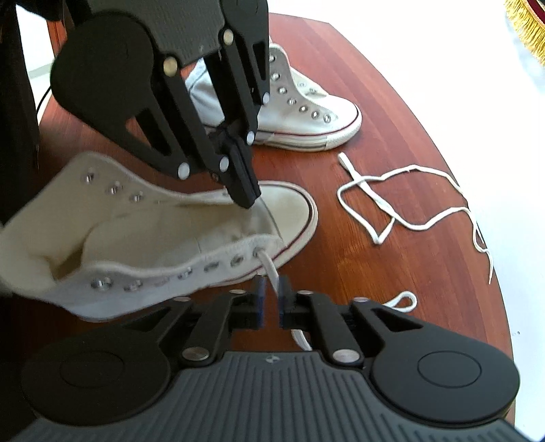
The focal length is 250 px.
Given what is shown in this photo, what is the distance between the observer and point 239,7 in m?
0.105

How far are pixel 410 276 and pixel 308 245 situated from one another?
14.6cm

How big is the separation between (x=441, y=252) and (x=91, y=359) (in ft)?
1.326

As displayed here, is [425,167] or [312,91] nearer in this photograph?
[312,91]

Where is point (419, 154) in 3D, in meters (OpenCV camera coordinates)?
(0.273, -0.120, 0.399)

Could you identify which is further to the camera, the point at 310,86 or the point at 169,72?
the point at 310,86

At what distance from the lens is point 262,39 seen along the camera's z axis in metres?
0.127

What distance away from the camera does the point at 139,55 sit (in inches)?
3.02

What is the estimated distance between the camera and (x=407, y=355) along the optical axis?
5.1 centimetres

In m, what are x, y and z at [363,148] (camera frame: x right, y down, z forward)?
(0.141, -0.109, 0.359)

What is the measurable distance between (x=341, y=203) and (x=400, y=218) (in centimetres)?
9.1

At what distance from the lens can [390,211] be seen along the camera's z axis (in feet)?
1.028

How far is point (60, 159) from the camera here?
9.21 inches

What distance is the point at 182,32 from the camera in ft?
0.286

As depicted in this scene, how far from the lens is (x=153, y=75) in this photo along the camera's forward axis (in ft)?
0.297

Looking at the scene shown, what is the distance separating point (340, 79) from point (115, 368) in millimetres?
539

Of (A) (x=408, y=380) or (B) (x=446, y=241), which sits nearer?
(A) (x=408, y=380)

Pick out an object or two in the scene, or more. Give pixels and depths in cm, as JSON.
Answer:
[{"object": "red-brown wood table", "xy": [392, 143], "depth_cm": 38.8}]
